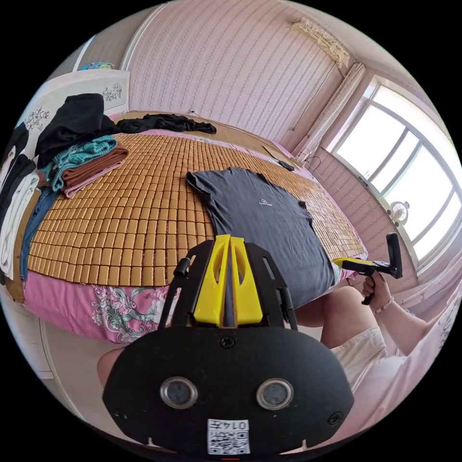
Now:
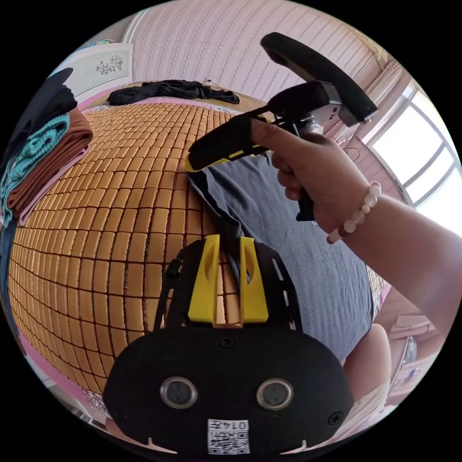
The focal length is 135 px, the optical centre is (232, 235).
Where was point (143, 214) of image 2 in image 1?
[166, 193]
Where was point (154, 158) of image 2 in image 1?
[167, 171]
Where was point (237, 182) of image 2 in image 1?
[211, 183]
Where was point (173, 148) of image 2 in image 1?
[176, 166]
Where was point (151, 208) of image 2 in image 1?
[169, 191]
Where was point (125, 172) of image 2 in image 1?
[152, 176]
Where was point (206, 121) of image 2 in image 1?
[193, 150]
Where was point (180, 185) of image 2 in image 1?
[182, 183]
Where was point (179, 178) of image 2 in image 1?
[181, 180]
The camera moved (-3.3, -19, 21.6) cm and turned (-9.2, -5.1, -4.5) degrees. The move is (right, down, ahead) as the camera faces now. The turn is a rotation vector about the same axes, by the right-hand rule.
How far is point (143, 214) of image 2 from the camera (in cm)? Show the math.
Same point in image 1: (166, 193)
Lens distortion: too large to triangulate
Depth by eye ~ 18.6 cm
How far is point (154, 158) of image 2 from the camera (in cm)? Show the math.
Same point in image 1: (167, 171)
Lens distortion: too large to triangulate
Depth by eye ~ 24.2 cm
